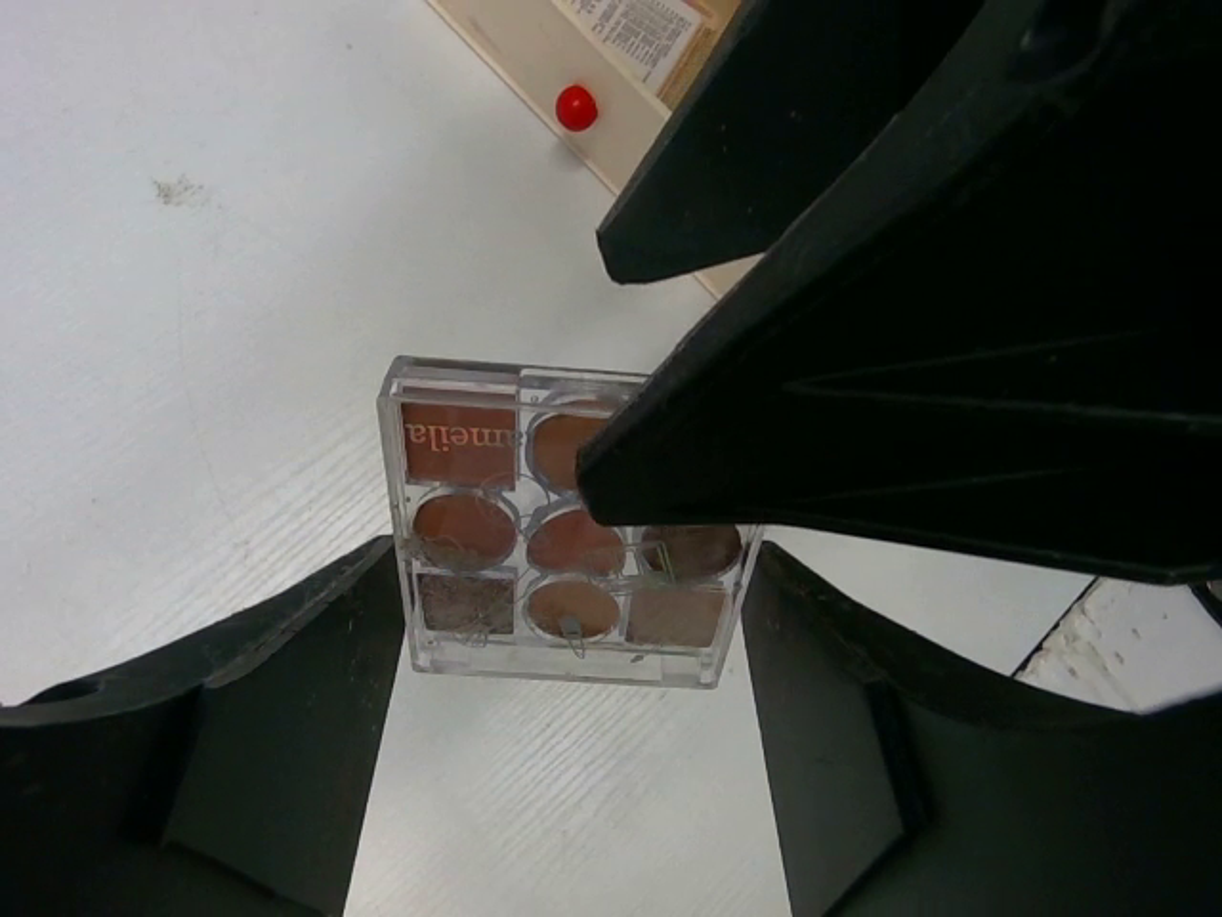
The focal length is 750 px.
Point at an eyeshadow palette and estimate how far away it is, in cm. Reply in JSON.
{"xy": [520, 587], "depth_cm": 13.6}
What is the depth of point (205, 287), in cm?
32.5
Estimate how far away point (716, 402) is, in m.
0.089
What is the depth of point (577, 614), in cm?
13.9
